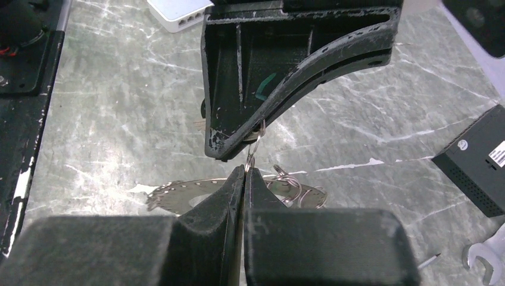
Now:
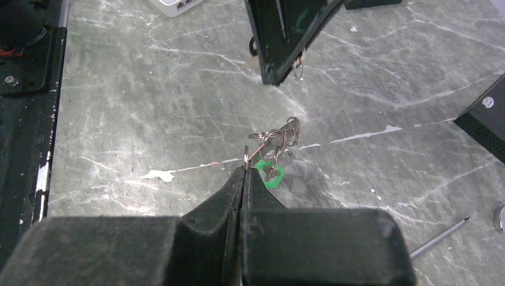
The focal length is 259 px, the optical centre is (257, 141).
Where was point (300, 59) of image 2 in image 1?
moved
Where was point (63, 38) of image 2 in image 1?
[60, 42]
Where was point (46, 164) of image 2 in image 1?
[27, 170]
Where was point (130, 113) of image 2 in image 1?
[121, 124]
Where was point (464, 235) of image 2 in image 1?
[435, 271]
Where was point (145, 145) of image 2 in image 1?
[133, 158]
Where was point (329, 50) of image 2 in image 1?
hidden
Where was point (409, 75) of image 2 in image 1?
[394, 111]
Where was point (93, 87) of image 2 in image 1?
[86, 94]
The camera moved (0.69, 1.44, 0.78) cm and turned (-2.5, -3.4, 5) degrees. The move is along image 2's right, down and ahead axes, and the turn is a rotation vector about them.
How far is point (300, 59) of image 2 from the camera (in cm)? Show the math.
In image 1: it moved, so can't triangulate
Depth ≈ 20.9 cm
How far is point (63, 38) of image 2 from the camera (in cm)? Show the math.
In image 1: (60, 42)
Lens distortion: small
Without the rotation = (60, 42) rotated by (2.5, 3.4, -5) degrees = (72, 50)
Disparity in y = 50 − 38 = 12 px
Pixels from centre = 50 − 141 = -91 px
Depth = (focal length × move down − pixels from centre × move ahead) ÷ disparity = (259 × 1.44 − (-91) × 0.78) ÷ 12 = (372.96 − (-70.98)) ÷ 12 = 443.94 ÷ 12 = 37.0 cm
